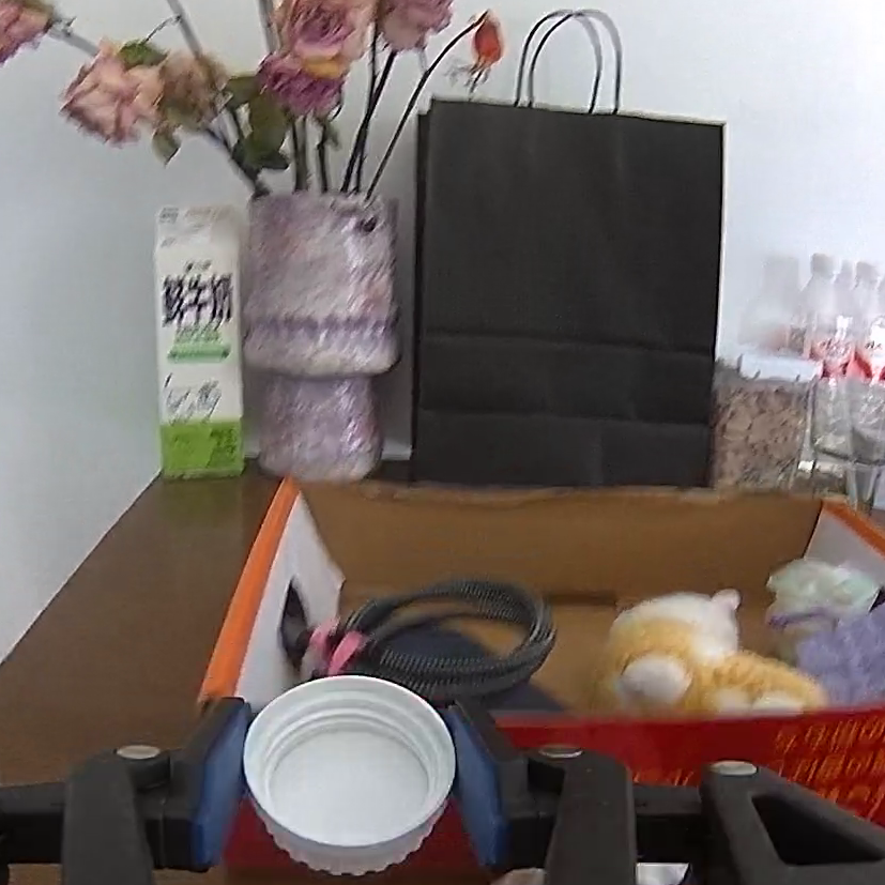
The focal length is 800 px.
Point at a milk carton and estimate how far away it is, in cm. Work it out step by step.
Position in the image: (199, 347)
Endpoints: (157, 343), (238, 342)
Apparent span = √((238 − 157)² + (343 − 342)²) = 81 px
True span ≈ 7.0 cm
Distance from the camera = focal length × true span / apparent span = 800 × 7.0 / 81 = 69.1 cm
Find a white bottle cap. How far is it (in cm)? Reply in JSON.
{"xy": [349, 786], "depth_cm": 12.9}
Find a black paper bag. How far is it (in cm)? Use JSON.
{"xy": [563, 288], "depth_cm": 62.0}
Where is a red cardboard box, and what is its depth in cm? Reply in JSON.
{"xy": [841, 753], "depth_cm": 22.6}
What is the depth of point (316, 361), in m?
0.64
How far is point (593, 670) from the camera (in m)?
0.39
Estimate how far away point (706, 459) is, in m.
0.65
